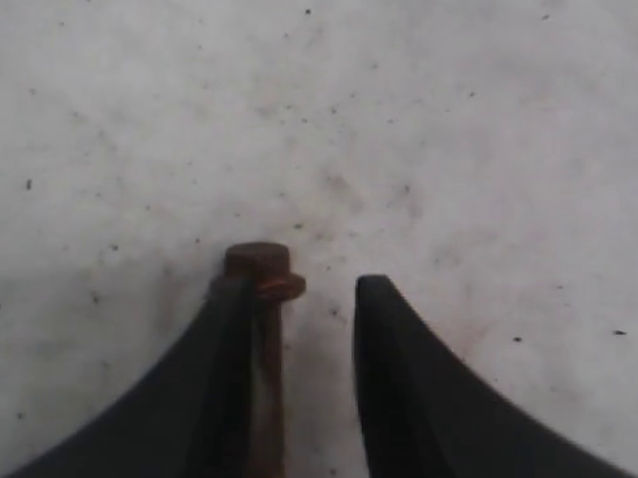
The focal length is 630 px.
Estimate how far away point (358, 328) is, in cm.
11.3
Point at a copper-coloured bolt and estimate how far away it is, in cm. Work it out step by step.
Position in the image: (263, 262)
Edges: (261, 243), (283, 458)
Apparent size = √((283 - 261)² + (458 - 243)²) = 216 px
Real size ≈ 4.7 cm
Distance = focal length × real size / apparent size = 630 × 4.7 / 216 = 13.7 cm
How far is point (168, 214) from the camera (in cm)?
13.9
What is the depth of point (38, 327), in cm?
13.1
